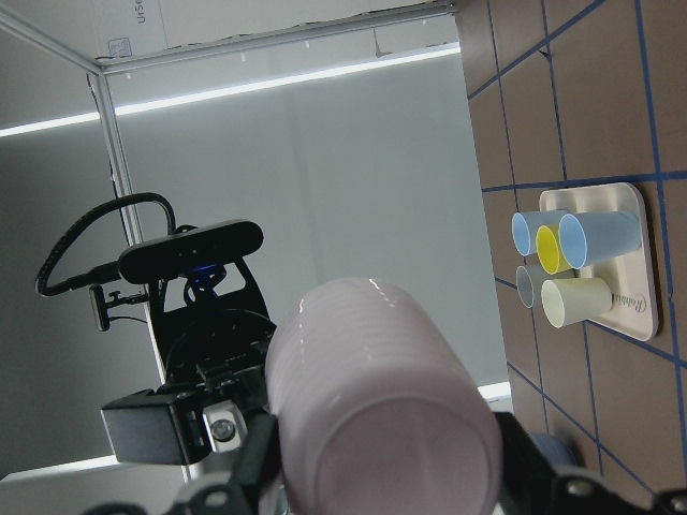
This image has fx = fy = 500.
| gripper line to the pale pink IKEA cup, vertical (wrist cam) | up 0.7 in |
